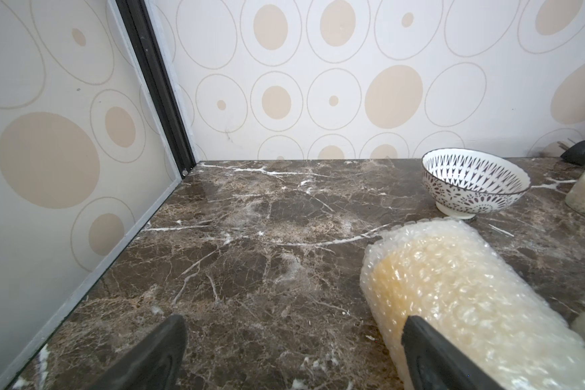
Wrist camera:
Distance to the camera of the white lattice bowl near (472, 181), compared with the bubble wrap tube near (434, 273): farther.
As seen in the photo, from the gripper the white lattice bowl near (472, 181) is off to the right.
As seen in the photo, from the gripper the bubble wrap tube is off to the right.
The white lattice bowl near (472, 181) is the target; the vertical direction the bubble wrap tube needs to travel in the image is up.
